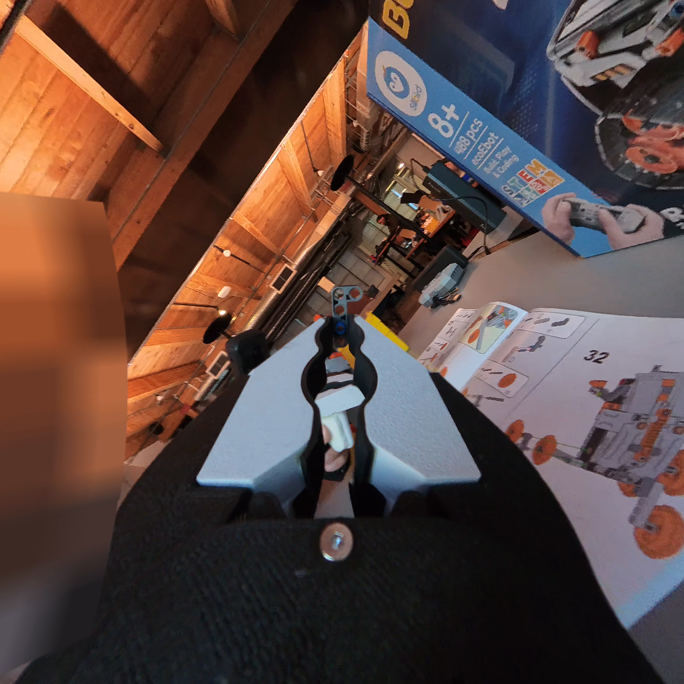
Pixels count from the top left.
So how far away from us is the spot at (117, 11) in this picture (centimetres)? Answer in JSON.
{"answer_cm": 202.6}

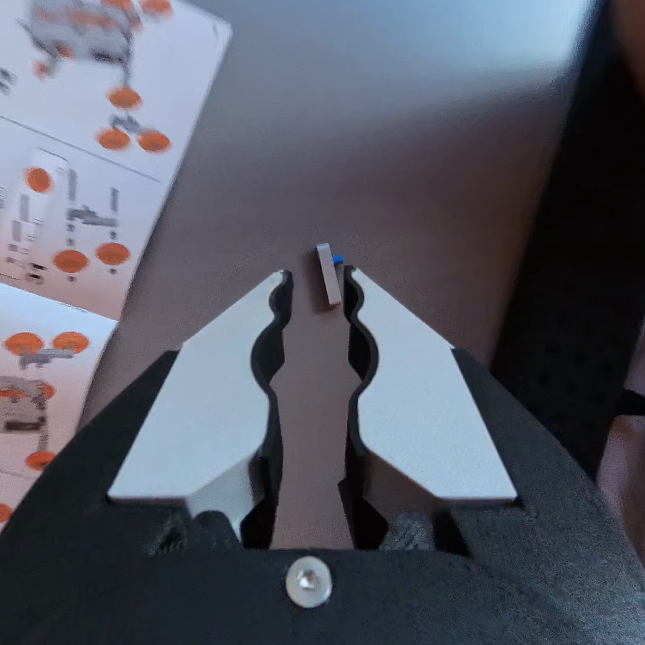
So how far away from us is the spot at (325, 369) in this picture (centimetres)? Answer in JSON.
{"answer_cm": 25.4}

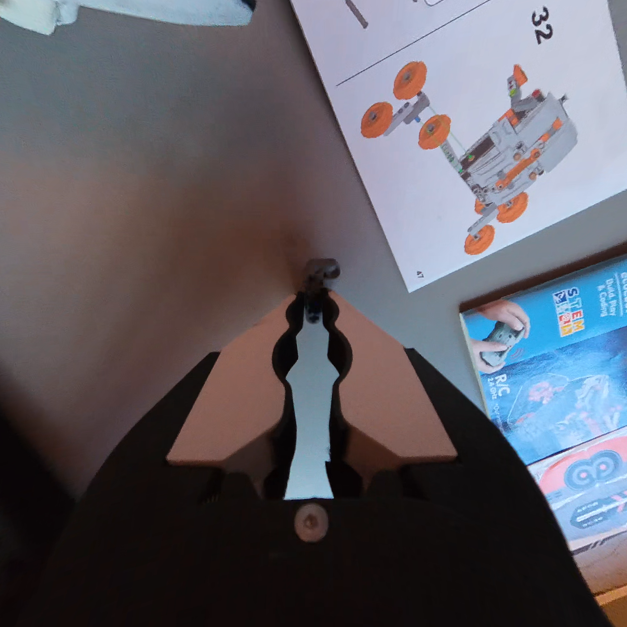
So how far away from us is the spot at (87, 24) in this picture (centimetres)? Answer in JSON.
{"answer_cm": 13.2}

